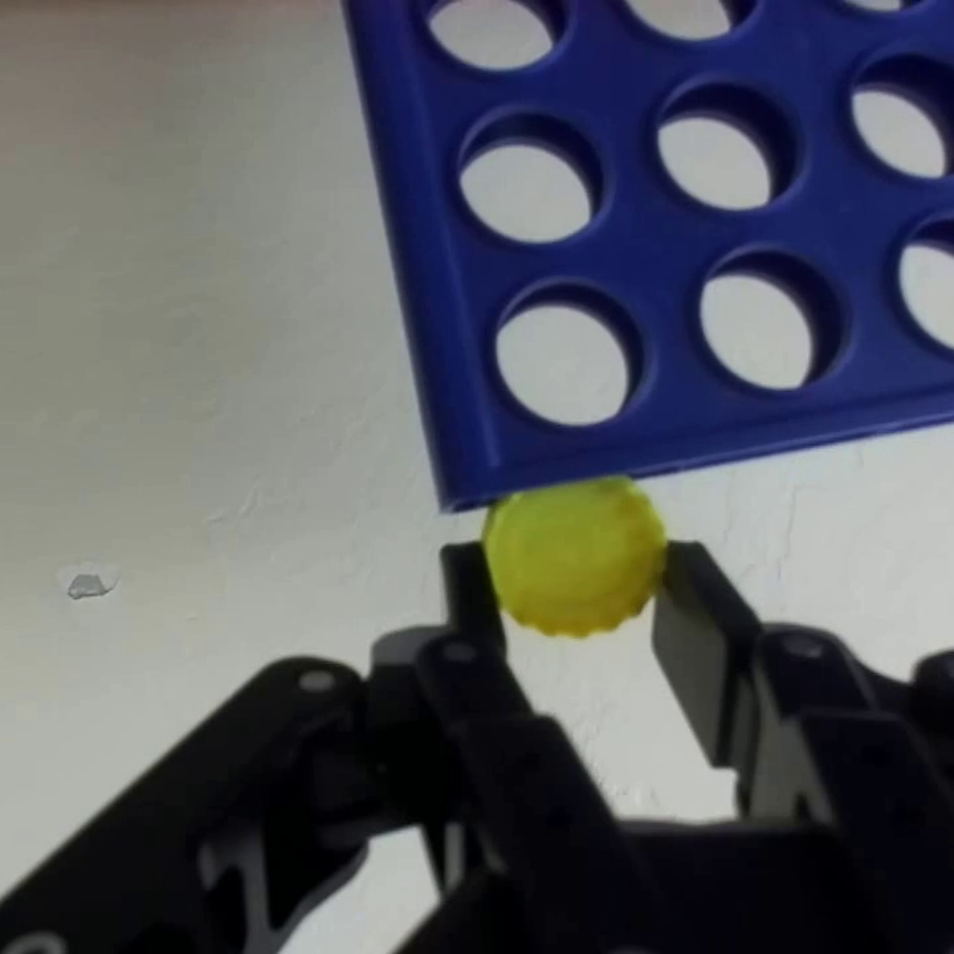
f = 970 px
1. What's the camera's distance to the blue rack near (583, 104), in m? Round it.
0.16 metres.
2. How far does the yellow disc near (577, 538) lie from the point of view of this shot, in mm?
155 millimetres.
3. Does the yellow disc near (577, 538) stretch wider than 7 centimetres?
Nope.
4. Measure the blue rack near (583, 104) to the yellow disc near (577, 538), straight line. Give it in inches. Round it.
3 inches.
